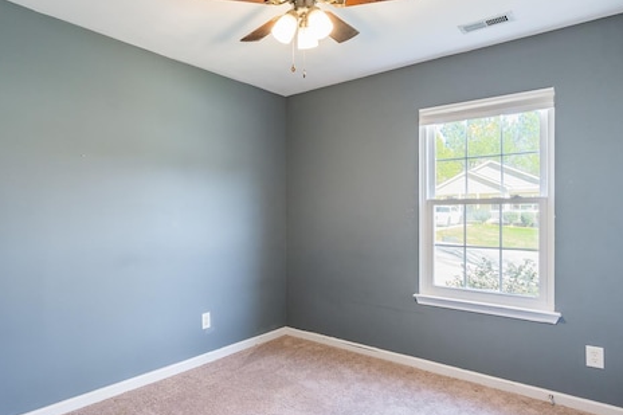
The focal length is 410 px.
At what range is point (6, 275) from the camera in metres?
2.17

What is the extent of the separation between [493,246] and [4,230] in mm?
3149

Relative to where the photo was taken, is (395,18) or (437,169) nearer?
(395,18)

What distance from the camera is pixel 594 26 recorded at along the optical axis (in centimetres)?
263

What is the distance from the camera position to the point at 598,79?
2.62 metres

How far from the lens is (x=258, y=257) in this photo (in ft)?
12.6

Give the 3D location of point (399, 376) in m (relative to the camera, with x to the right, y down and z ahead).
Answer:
(0.65, 1.28, 3.09)

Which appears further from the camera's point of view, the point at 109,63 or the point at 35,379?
the point at 109,63

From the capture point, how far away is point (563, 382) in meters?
2.69

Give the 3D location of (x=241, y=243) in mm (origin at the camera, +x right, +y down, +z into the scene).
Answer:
(-649, 331, 3654)

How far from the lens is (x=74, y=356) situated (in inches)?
97.0

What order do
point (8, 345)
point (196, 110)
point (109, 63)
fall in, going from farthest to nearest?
point (196, 110) → point (109, 63) → point (8, 345)

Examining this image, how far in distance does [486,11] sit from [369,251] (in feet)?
6.42

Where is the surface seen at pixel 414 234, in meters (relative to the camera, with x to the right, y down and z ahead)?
(0.82, 0.22, 3.33)

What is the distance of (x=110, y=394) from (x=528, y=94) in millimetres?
3452

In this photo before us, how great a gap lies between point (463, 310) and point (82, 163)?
2.86 meters

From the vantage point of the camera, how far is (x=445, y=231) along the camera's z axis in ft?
10.6

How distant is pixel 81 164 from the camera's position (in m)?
2.54

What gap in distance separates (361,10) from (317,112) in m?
1.57

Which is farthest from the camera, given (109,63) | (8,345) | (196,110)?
(196,110)

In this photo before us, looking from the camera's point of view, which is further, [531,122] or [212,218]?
[212,218]

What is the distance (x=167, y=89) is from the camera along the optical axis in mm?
3060

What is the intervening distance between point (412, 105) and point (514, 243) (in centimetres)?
130
